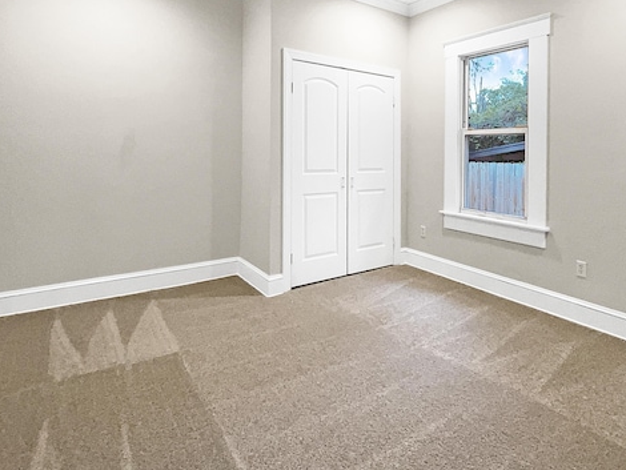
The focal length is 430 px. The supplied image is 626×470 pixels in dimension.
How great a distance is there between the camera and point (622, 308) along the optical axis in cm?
290

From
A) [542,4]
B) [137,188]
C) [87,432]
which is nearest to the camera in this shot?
[87,432]

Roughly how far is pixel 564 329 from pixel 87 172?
3.90 meters

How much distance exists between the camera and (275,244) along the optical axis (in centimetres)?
389

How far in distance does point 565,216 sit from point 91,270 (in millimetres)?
3871

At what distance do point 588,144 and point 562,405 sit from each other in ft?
6.36

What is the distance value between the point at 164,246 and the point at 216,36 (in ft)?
6.71

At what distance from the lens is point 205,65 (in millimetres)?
4053

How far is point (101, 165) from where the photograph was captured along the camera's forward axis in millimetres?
3669

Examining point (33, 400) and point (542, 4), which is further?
point (542, 4)

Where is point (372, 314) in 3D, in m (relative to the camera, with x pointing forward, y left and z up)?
(3.37, -0.47, -0.62)

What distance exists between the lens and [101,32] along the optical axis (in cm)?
355

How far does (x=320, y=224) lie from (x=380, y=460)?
8.47ft

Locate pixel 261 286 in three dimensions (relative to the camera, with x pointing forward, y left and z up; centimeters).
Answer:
(396, 46, -47)

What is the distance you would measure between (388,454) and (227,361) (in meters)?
1.20

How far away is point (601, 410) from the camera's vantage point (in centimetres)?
207

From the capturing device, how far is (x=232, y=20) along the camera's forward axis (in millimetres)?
4154

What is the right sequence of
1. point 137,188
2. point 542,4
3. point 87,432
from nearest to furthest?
point 87,432
point 542,4
point 137,188

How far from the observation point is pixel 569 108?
3127 mm

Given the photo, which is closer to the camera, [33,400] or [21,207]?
[33,400]

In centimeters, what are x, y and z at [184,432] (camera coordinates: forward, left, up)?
(198, 57, -88)

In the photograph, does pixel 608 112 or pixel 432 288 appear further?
pixel 432 288

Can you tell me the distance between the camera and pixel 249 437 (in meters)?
1.94
